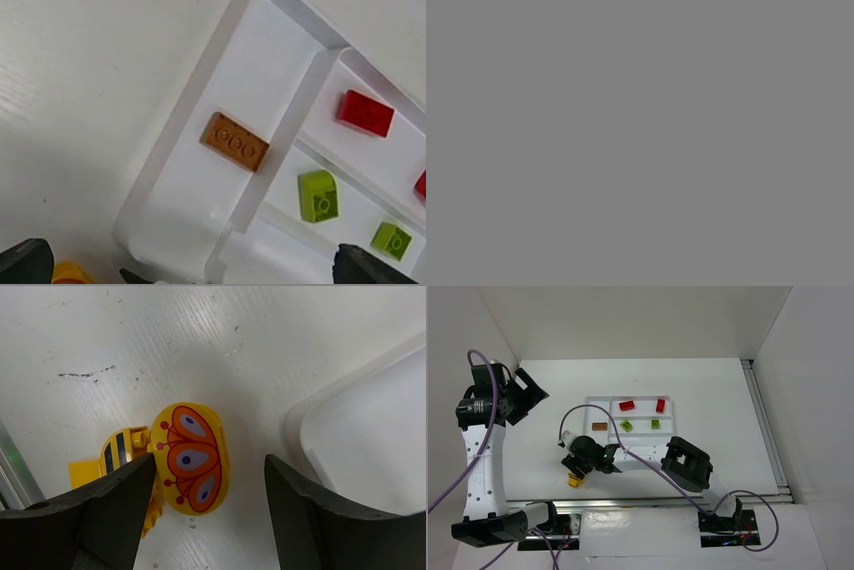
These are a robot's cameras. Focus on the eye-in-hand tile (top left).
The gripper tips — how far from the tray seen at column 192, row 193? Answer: 32.7 cm
